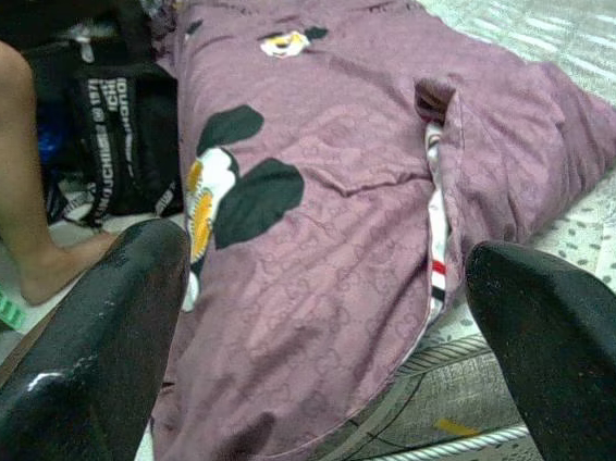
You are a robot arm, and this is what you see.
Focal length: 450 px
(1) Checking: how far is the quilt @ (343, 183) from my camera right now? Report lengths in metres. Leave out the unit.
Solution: 0.387
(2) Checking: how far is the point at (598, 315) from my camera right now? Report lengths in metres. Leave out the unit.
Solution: 0.065
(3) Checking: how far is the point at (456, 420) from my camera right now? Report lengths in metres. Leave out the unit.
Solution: 0.289
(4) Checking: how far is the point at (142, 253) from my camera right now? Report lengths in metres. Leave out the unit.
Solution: 0.078
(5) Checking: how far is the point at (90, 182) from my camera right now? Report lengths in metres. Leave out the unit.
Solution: 1.066
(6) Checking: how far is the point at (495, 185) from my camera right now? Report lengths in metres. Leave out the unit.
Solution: 0.291
